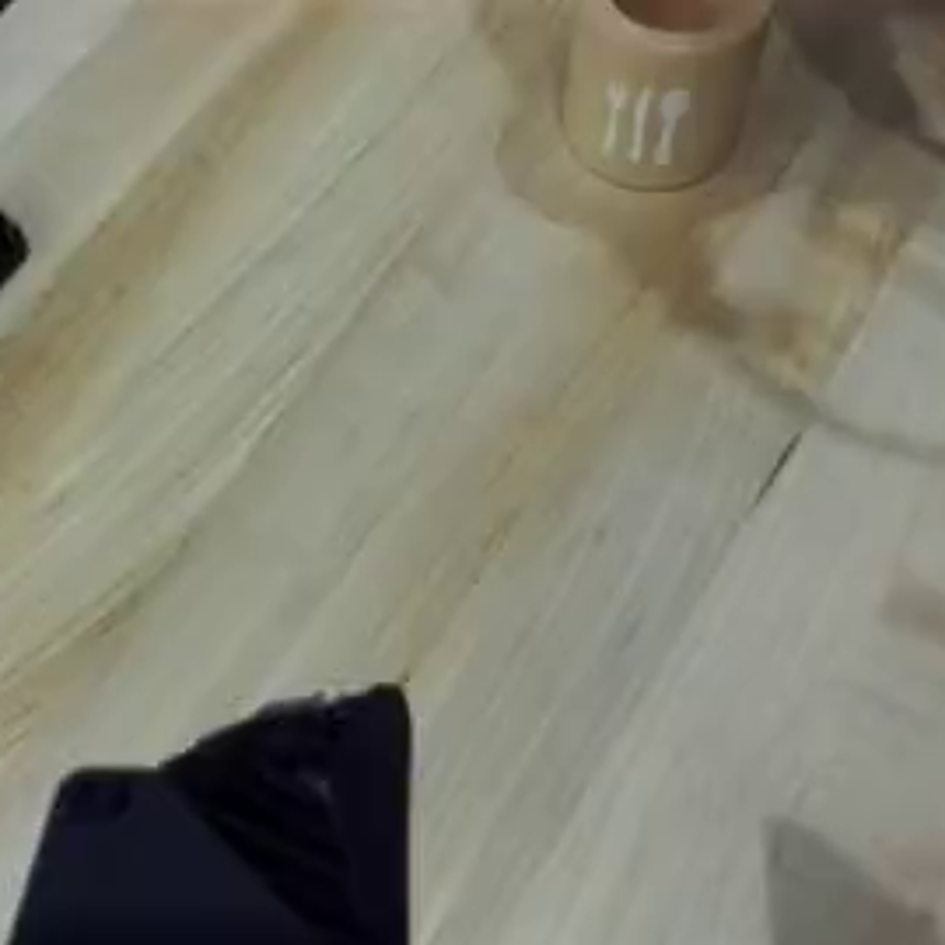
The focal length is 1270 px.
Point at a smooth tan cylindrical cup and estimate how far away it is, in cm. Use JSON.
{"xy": [659, 71], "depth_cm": 37.5}
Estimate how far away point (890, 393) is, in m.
0.387
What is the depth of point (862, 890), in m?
0.331
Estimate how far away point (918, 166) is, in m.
0.420
